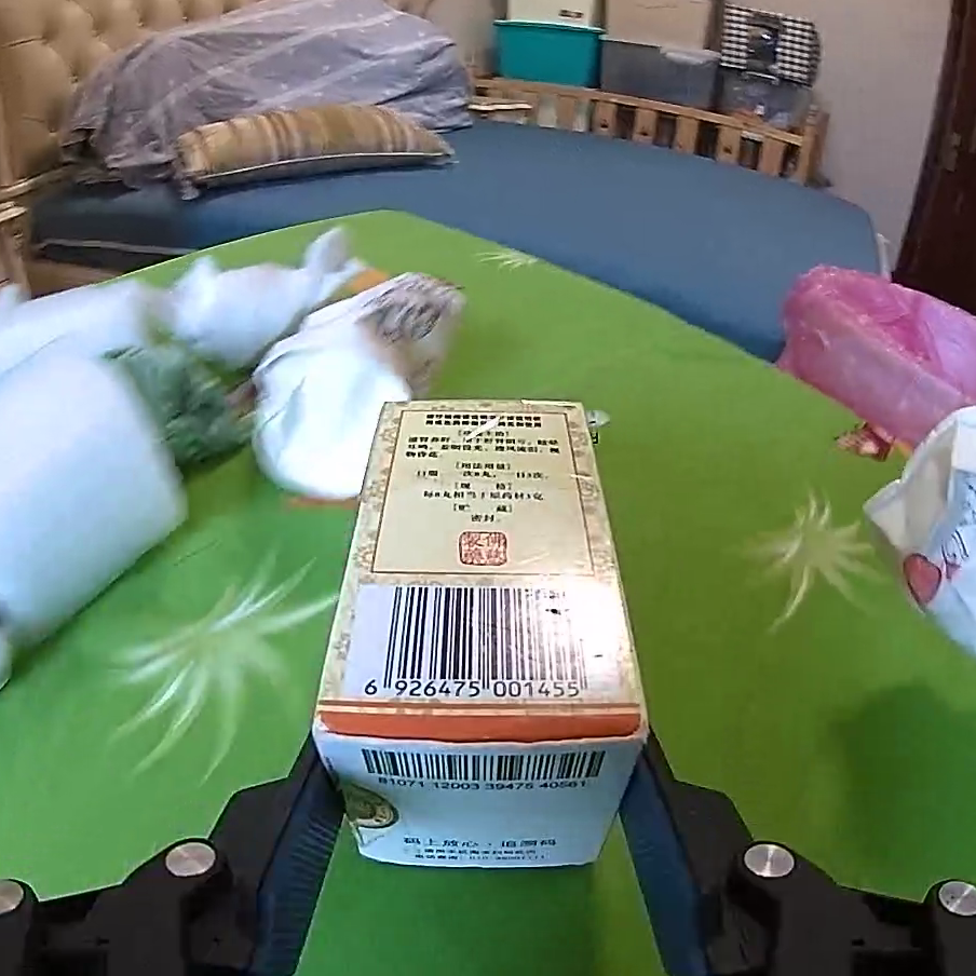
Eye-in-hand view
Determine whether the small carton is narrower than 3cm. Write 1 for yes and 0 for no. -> 0
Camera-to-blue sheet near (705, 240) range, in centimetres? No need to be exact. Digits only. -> 95
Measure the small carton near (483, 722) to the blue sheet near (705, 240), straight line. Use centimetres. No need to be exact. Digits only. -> 108
